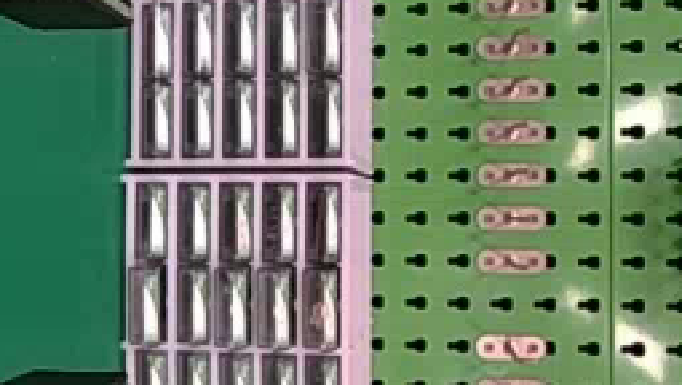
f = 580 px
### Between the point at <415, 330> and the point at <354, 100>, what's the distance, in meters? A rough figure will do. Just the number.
0.28

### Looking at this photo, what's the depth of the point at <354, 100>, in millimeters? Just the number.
548

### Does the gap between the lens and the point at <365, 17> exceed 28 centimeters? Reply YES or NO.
YES

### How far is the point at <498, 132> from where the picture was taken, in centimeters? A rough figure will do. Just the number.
64

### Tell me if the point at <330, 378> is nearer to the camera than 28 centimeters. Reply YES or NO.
NO

